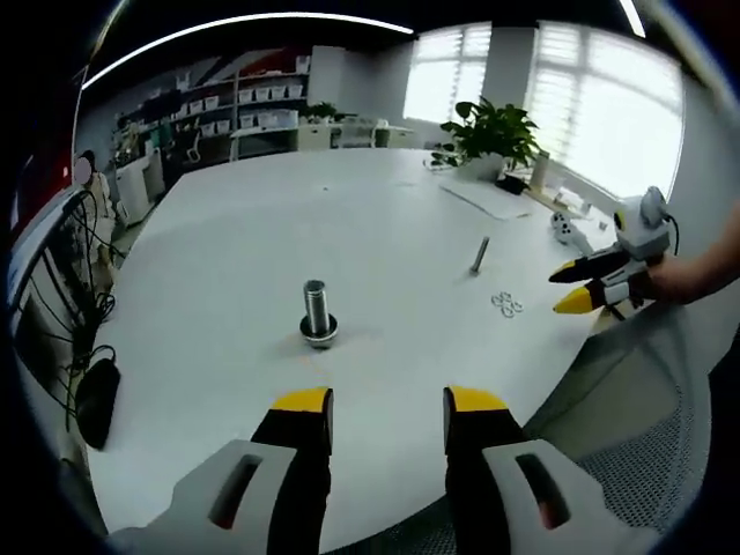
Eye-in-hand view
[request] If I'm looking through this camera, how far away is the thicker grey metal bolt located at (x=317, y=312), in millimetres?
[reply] The depth is 202 mm.
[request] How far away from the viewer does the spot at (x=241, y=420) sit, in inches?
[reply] Roughly 6.1 in.
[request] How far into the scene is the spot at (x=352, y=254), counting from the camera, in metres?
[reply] That's 0.351 m.
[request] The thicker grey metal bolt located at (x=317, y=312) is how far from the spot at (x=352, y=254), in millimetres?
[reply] It comes to 163 mm.
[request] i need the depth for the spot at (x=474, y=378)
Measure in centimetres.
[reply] Estimated at 21.6 cm.
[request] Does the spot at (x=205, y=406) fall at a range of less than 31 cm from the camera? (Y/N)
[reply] Y
